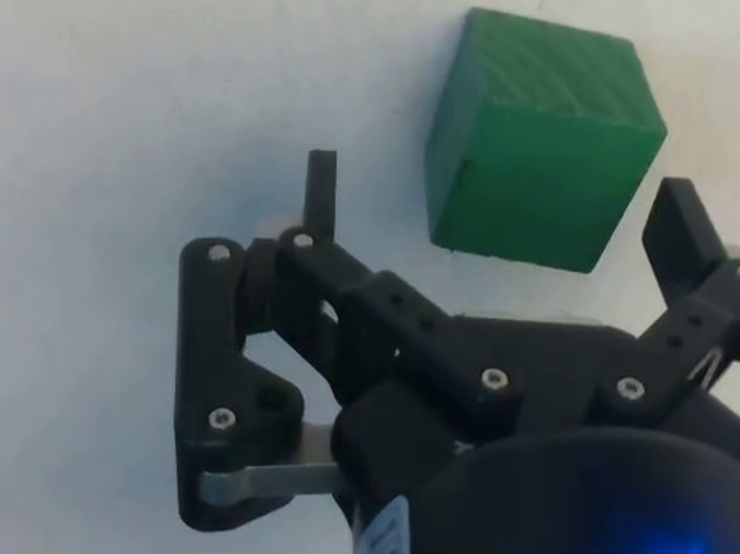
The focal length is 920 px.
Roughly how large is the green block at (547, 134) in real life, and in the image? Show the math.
Real size: about 6.8 cm
Edges: (520, 260), (570, 27)
Apparent size = sqrt((570 - 520)^2 + (260 - 27)^2) = 238 px
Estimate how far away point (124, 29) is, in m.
0.27
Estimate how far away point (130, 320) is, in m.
0.35
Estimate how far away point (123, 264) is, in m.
0.33
